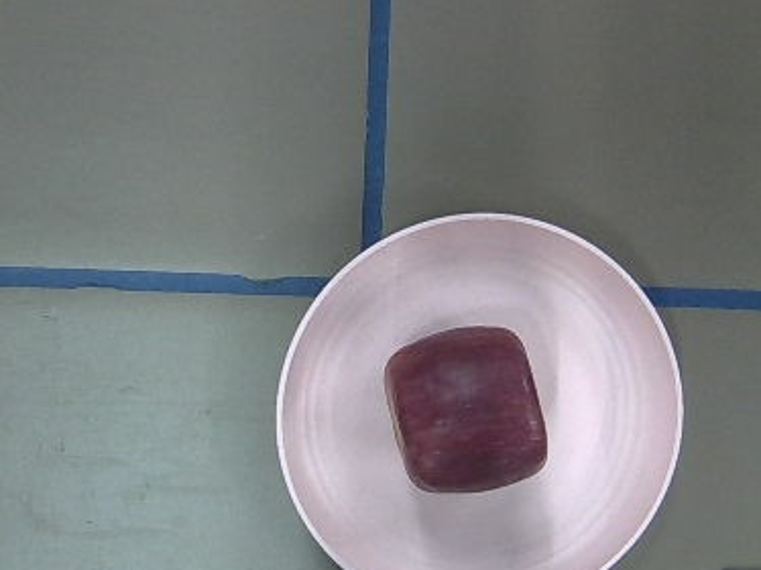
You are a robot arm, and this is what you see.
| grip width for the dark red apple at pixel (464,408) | 6.1 cm |
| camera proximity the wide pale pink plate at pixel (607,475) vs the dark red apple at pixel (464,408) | the dark red apple |
